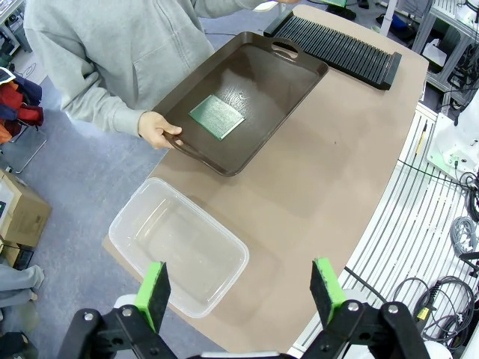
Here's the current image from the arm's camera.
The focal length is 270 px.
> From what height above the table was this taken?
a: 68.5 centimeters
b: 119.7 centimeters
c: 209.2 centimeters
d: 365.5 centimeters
a
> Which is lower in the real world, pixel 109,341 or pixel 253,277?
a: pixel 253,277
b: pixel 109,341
a
